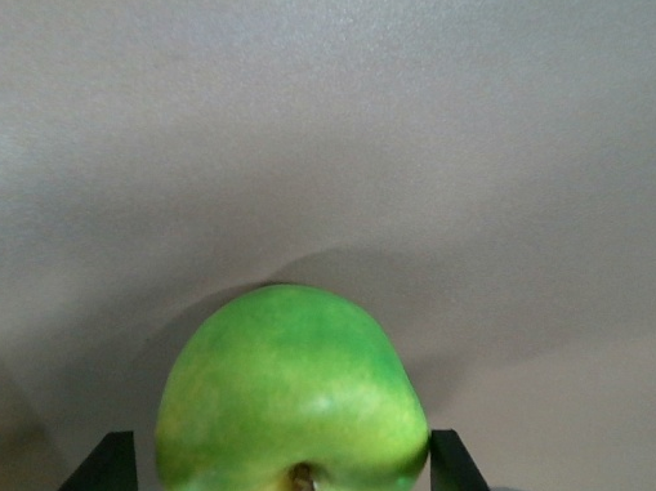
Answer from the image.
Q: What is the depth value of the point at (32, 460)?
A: ~194 mm
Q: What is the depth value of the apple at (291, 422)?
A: ~121 mm
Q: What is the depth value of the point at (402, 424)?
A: ~133 mm
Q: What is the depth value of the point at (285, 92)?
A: ~160 mm
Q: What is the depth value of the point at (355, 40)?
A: ~157 mm
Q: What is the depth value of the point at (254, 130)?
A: ~163 mm
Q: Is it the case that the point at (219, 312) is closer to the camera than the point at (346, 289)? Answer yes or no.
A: yes
